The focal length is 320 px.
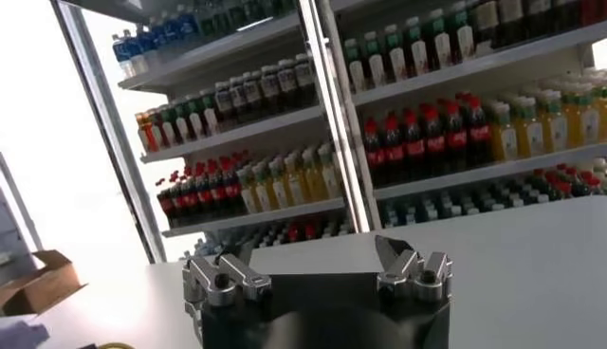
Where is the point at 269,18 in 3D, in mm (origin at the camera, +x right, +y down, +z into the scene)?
(-146, -625, 1225)

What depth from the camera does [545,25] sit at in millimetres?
986

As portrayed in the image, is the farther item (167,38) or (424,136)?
(167,38)

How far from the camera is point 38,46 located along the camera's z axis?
7.063ft

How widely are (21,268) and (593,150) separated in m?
3.92

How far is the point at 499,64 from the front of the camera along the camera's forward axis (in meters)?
1.00

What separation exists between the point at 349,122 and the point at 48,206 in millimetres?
2721

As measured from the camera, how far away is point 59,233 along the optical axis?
8.581 ft

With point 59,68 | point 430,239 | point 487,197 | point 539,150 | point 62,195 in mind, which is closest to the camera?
point 430,239

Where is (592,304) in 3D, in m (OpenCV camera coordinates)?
(0.310, 0.137, 0.340)

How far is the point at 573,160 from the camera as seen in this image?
992mm

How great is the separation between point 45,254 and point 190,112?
2297 mm

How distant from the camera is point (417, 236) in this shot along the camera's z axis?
59.4 centimetres

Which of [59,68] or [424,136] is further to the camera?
[59,68]

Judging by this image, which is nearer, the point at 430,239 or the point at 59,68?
the point at 430,239

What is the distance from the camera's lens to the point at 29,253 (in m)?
2.77

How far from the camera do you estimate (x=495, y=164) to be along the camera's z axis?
1059mm

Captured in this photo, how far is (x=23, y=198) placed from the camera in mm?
2618

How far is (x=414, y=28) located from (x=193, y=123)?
94.9cm

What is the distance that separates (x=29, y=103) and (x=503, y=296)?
3.08 metres

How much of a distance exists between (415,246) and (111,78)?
231.5cm

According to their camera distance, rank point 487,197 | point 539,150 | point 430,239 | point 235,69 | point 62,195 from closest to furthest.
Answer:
1. point 430,239
2. point 539,150
3. point 487,197
4. point 235,69
5. point 62,195

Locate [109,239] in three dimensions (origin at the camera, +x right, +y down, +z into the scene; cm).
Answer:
(-157.1, 48.4, 248.1)
